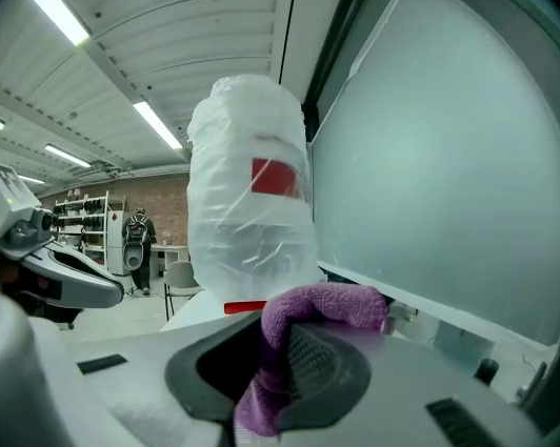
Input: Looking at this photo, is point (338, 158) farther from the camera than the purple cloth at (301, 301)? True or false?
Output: true
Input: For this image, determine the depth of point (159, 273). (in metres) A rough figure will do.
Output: Around 3.00 m.
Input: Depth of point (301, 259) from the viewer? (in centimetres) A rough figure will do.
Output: That's 24 cm.
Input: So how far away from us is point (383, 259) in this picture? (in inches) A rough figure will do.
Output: It's about 24 in away.
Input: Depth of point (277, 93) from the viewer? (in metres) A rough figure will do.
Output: Approximately 0.24 m.
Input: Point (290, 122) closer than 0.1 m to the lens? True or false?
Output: false
